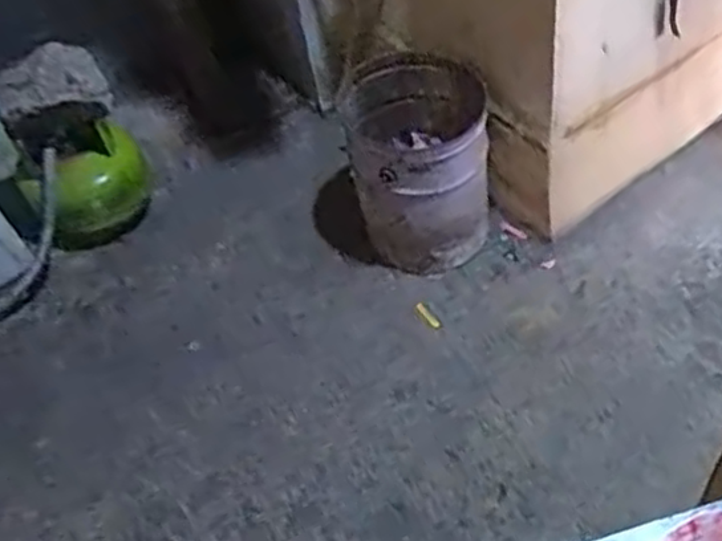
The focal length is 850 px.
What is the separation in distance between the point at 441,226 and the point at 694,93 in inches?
29.04

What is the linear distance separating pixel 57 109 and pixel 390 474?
1.033 meters

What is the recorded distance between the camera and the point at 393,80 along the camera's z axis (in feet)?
6.102

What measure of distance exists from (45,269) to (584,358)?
3.923 ft

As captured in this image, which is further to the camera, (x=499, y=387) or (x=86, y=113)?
(x=86, y=113)

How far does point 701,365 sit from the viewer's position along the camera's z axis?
5.305 ft

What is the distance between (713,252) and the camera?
5.819 ft

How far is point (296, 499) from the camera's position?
62.29 inches

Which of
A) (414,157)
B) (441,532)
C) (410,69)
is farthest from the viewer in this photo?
(410,69)

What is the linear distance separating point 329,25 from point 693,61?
2.840 ft

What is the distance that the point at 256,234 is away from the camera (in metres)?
2.006

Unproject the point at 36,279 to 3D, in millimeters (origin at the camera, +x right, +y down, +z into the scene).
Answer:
(-683, 25, 2022)

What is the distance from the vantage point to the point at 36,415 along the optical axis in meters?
1.912

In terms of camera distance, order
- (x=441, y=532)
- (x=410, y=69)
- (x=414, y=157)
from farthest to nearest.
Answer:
(x=410, y=69)
(x=414, y=157)
(x=441, y=532)

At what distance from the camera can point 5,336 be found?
2.000m

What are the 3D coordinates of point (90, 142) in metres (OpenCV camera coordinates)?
(-0.566, -0.274, 2.016)

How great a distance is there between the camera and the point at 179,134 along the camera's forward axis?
250.9 cm

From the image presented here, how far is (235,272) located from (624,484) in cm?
98.2

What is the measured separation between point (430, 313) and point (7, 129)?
97.3 cm

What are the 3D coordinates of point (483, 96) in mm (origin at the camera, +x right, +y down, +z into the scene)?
(259, -358, 1747)

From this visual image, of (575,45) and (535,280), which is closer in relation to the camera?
(575,45)

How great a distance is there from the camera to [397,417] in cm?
164.7
